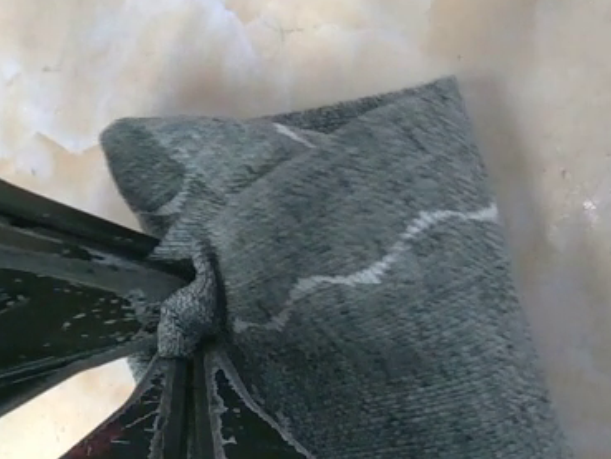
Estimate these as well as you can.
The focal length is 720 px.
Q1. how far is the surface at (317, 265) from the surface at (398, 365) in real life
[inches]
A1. Around 0.9 inches

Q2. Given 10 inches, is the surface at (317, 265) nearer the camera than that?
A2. Yes

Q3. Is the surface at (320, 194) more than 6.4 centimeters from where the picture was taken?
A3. Yes

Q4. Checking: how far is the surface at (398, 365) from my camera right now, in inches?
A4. Around 5.0 inches

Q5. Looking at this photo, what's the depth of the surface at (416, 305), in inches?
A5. Around 4.9 inches

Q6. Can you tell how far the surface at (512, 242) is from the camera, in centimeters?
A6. Around 13.4 centimeters

